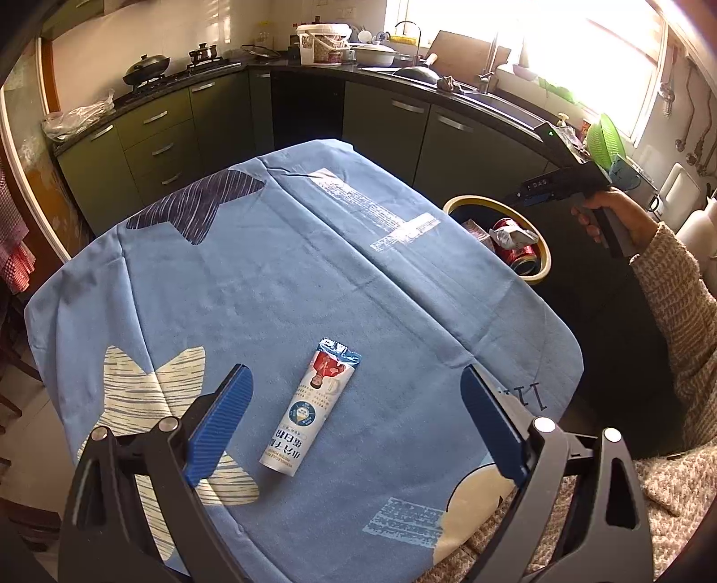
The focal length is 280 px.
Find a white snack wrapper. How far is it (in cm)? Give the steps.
Pixel: (332, 365)
Opposite edges: (291, 399), (327, 417)
Span in the image = √((327 - 291)² + (417 - 399)²) = 40 px
Physical span ≈ 3.0 cm
Distance from the camera = focal length · physical span / span in the image = 280 · 3.0 / 40 = 21.0 cm
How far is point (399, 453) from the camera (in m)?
0.20
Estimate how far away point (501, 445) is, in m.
0.07
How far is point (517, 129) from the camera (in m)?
0.55
